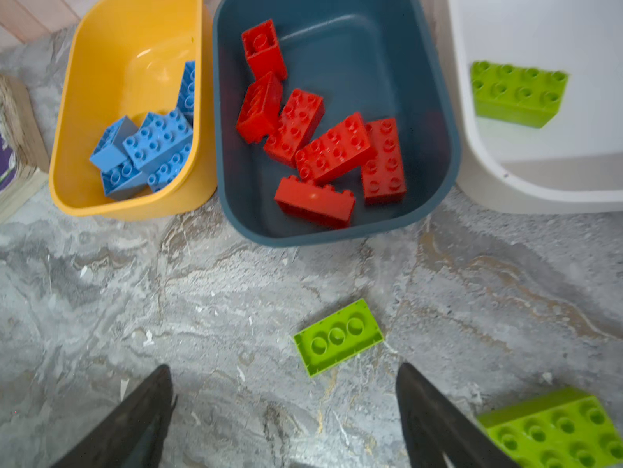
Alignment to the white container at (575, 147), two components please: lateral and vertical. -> Jog 22.6 centimeters right and 5.0 centimeters up.
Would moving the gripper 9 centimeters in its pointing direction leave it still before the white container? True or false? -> true
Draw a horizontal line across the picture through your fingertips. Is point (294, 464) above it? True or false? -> False.
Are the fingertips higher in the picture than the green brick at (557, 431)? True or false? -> True.
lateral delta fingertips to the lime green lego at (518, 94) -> Roughly 17.8 centimeters right for the lime green lego at (518, 94).
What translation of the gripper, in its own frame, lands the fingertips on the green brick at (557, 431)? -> In the end effector's own frame, reaching the green brick at (557, 431) takes a move of 16.3 centimeters right, 8.1 centimeters down and 2.4 centimeters forward.
